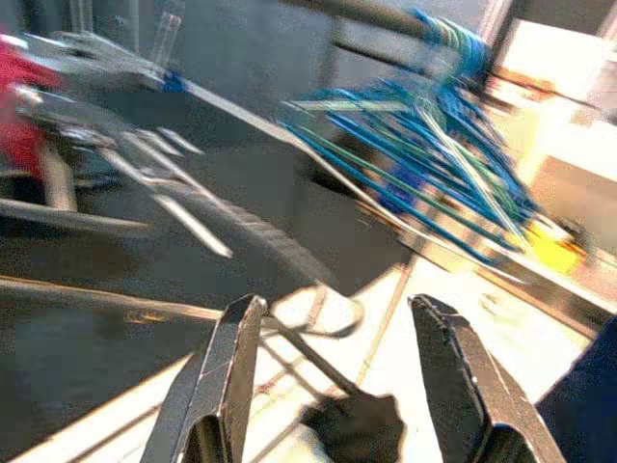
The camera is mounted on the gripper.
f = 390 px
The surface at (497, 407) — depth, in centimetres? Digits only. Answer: 6.9
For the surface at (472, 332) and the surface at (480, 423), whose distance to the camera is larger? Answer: surface at (472, 332)
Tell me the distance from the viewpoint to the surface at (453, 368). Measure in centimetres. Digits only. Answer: 8.1
